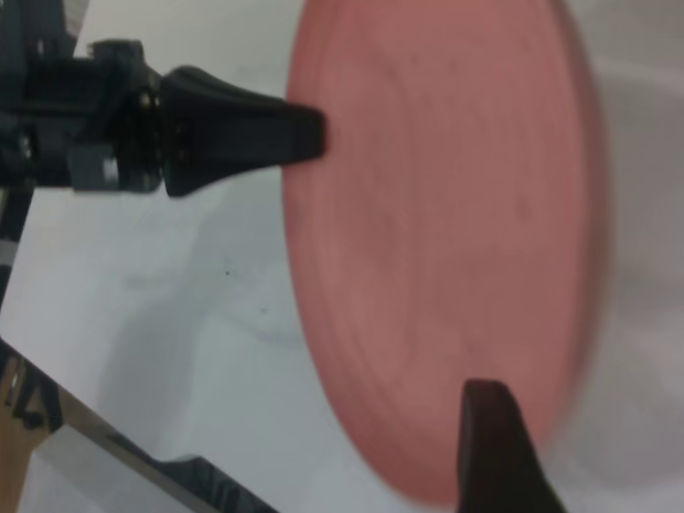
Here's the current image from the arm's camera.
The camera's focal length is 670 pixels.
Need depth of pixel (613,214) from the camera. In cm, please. 33.7 centimeters
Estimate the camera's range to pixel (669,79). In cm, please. 33.5 centimeters
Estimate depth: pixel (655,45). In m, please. 0.343 meters
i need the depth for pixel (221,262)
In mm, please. 548 millimeters
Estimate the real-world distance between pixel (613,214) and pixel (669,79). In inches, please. 2.8 inches
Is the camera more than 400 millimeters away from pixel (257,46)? yes
